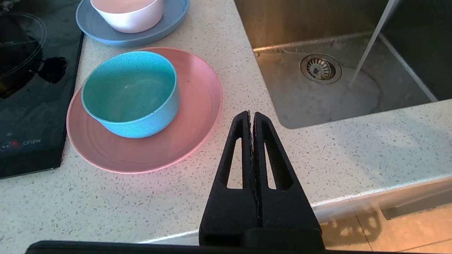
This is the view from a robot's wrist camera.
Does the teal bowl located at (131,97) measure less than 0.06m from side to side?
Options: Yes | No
No
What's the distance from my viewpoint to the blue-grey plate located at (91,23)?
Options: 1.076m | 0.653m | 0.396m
0.396m
